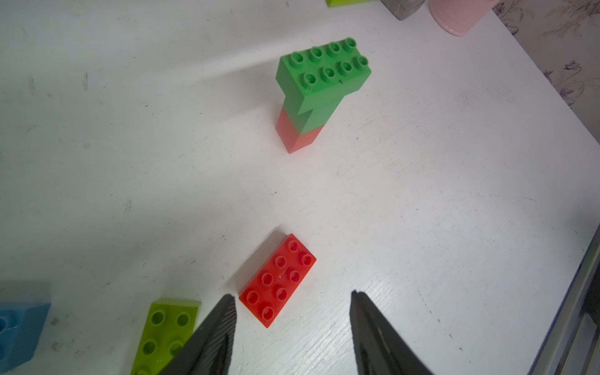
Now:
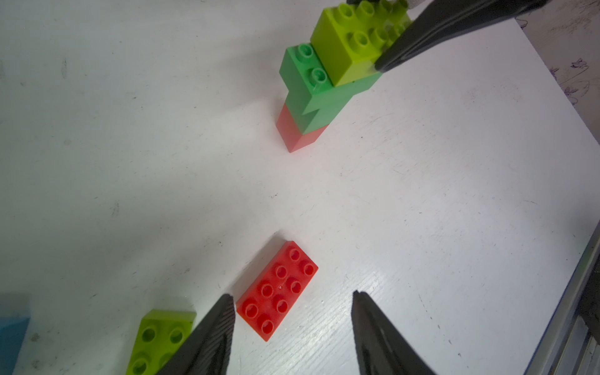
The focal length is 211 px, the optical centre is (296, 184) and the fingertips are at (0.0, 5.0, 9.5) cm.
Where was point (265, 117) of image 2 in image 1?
[265, 121]
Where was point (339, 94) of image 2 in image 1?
[330, 95]
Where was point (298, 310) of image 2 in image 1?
[298, 300]
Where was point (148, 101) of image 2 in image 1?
[159, 108]
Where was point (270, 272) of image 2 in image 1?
[270, 262]
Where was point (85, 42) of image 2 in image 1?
[103, 58]
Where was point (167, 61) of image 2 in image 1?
[176, 73]
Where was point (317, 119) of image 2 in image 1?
[312, 119]
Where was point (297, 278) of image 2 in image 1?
[296, 268]
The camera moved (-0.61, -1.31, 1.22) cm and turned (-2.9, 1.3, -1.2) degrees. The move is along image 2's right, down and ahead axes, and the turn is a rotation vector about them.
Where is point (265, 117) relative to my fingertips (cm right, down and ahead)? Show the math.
Match in image 1: (265, 121)
Lens distortion: small
With the camera's turn undone = (265, 121) rotated by (2.9, -1.3, 1.2) degrees = (261, 108)
Shift in y = 108 - 117 = -9 px, too small to triangulate
Depth ≈ 21.4 cm
Right of the camera ≈ -3.1 cm
Down from the camera ≈ -6.4 cm
From the fingertips = (right, down, depth) - fingertips = (-3.1, -6.4, 21.4) - (0.0, 5.0, 9.5) = (-3.1, -11.4, 11.9) cm
Between the fingers? no
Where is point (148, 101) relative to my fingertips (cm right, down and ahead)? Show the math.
Match in image 1: (159, 108)
Lens distortion: small, but non-square pixels can throw off triangulation
Depth ≈ 18.4 cm
Right of the camera ≈ -12.9 cm
Down from the camera ≈ -6.8 cm
From the fingertips = (right, down, depth) - fingertips = (-12.9, -6.8, 18.4) - (0.0, 5.0, 9.5) = (-12.9, -11.8, 8.9) cm
Between the fingers? no
